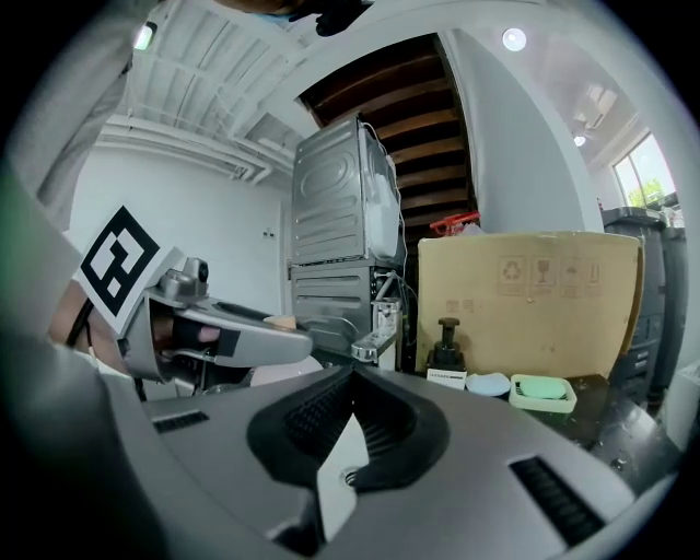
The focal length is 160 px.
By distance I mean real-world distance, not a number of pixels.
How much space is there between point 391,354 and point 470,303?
0.18 meters

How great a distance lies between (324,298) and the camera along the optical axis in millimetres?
797

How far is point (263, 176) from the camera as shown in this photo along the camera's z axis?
179.1cm

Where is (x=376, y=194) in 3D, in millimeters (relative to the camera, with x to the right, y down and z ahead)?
(126, -457, 758)

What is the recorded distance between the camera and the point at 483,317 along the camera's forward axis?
0.842 ft

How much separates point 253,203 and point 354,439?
2.62 meters

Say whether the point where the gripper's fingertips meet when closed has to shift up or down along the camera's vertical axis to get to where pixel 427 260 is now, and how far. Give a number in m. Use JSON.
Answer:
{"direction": "up", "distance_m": 0.102}

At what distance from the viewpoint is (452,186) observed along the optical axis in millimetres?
1502

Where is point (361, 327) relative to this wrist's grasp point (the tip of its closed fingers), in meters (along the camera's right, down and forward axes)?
(0.050, 0.129, 0.595)

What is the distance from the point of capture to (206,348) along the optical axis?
91 millimetres

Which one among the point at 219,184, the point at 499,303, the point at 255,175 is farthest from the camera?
the point at 255,175

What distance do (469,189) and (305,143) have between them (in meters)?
1.64

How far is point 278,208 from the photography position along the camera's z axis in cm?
230.7

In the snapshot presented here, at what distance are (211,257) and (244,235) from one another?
51.2 centimetres

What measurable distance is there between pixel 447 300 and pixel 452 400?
0.923ft

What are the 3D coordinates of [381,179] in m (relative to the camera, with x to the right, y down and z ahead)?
(0.153, -0.547, 0.762)

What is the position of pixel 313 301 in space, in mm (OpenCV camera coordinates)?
(-197, 81, 836)

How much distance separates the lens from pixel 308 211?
81.6 centimetres

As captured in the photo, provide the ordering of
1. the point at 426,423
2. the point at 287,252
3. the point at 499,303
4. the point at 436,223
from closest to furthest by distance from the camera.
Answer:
1. the point at 426,423
2. the point at 499,303
3. the point at 436,223
4. the point at 287,252

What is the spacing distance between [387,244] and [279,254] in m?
2.06

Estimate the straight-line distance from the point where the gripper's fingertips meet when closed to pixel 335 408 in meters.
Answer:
0.03

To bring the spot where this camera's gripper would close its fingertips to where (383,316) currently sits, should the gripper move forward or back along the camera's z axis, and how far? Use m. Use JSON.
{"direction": "forward", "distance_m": 0.210}

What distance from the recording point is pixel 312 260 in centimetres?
82.6

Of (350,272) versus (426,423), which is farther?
(350,272)

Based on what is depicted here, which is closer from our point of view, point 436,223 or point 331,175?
point 436,223

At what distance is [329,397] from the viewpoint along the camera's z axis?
0.250 feet

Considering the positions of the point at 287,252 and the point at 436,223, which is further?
the point at 287,252
